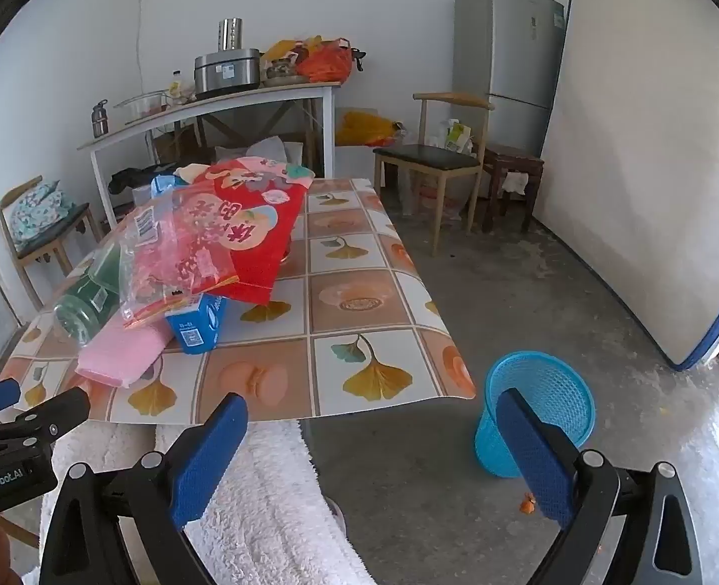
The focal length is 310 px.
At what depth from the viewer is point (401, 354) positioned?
25.2 cm

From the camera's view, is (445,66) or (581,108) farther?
(445,66)

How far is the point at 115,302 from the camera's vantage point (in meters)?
0.288

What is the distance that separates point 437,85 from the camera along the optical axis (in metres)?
1.986

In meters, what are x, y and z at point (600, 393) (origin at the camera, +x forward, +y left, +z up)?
(0.711, -0.756, -0.304)

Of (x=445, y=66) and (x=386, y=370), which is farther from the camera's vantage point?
(x=445, y=66)

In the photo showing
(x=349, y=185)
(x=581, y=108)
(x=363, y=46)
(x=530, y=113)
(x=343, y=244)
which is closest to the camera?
(x=343, y=244)

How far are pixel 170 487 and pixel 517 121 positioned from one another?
7.334 feet

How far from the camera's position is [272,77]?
1021 mm

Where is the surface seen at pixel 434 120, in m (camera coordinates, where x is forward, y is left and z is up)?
(2.160, -0.592, 1.399)

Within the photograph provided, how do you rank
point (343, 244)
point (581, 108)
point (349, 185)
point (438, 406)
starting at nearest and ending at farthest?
point (343, 244) → point (349, 185) → point (438, 406) → point (581, 108)

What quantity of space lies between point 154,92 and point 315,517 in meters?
1.700

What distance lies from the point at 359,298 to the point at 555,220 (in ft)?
5.714

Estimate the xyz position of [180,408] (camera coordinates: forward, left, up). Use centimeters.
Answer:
(20.4, 14.5, -9.0)

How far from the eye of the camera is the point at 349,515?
515mm

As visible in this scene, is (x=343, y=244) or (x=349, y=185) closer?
(x=343, y=244)

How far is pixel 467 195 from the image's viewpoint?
1579 mm

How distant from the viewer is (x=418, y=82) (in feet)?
6.485

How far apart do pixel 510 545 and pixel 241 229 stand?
742 millimetres

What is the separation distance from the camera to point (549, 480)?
5.8cm

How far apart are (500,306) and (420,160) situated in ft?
2.232

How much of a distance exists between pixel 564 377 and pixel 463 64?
2208mm

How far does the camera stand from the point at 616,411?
64.6cm
